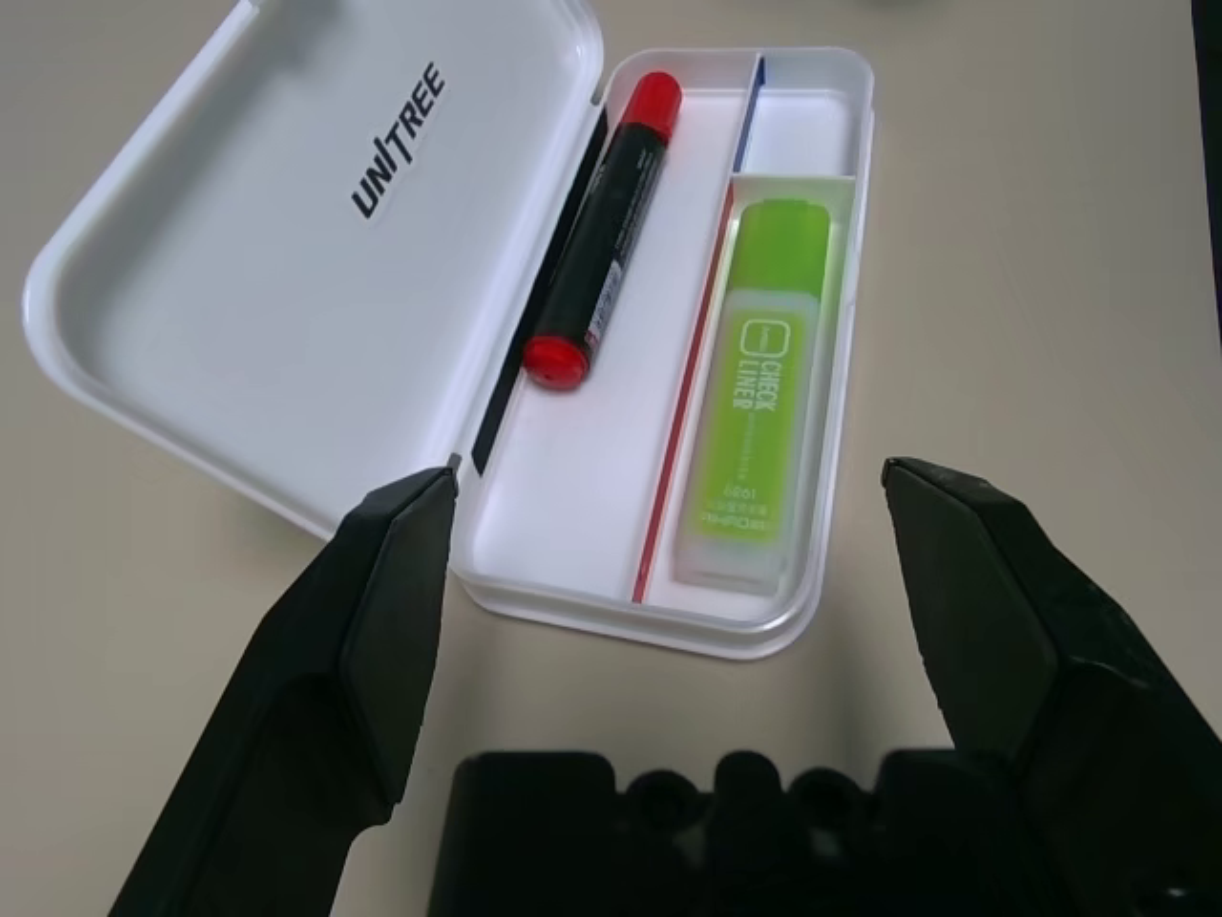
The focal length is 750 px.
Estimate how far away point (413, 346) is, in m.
0.185
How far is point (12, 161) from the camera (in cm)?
30.0
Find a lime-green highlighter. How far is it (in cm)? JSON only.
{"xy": [736, 516], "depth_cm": 16.8}
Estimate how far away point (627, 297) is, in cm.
21.7
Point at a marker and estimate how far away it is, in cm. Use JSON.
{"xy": [575, 316], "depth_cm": 20.0}
